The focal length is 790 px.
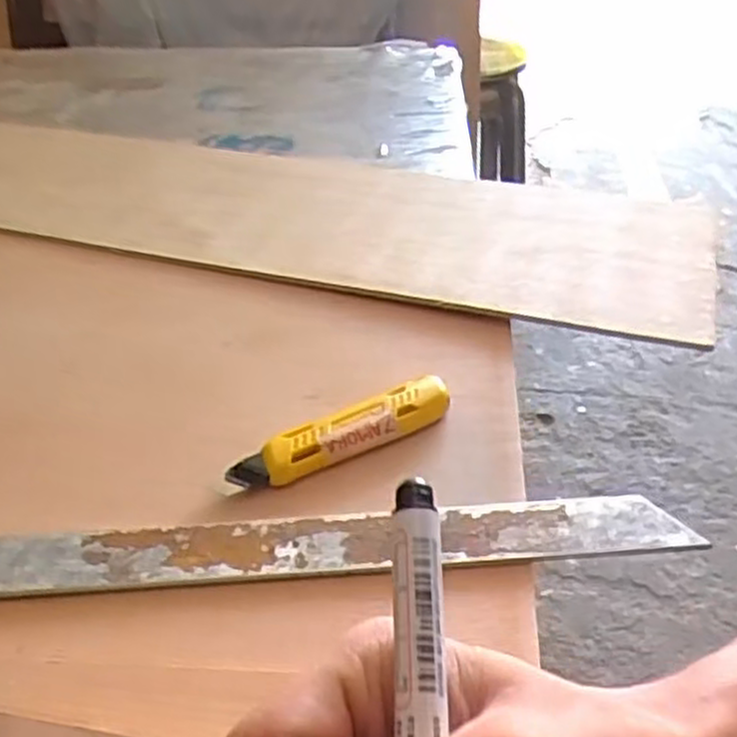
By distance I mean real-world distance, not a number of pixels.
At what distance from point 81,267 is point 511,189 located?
385mm

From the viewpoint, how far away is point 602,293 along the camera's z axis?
0.577 metres

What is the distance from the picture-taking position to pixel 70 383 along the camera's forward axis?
52.9 centimetres

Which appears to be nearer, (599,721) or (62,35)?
(599,721)

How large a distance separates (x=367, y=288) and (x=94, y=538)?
285mm

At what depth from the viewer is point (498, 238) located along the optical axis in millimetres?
658

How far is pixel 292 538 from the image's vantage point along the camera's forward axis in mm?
411

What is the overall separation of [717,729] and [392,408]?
0.308m

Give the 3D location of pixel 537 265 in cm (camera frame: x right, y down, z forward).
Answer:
(13.2, -8.1, 61.8)

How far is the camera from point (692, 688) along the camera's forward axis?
193 mm

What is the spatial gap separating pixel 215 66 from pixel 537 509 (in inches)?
34.97

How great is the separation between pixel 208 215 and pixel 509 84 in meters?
1.484

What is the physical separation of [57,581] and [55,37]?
1.930 metres

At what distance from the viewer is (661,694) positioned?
191 millimetres

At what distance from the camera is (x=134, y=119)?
97.4 cm

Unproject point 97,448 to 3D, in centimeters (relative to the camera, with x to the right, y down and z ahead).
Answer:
(-16.5, 4.9, 47.9)

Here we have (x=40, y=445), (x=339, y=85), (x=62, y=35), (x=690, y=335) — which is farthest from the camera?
(x=62, y=35)

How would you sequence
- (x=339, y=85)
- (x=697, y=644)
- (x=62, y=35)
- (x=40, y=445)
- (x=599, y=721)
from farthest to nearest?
(x=62, y=35), (x=697, y=644), (x=339, y=85), (x=40, y=445), (x=599, y=721)

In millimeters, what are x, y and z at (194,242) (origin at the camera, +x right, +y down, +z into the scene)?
(-145, -105, 656)

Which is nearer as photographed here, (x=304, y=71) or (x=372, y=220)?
(x=372, y=220)

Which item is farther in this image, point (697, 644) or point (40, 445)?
point (697, 644)

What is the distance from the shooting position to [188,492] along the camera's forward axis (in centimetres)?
44.3

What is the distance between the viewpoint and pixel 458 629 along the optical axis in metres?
0.377
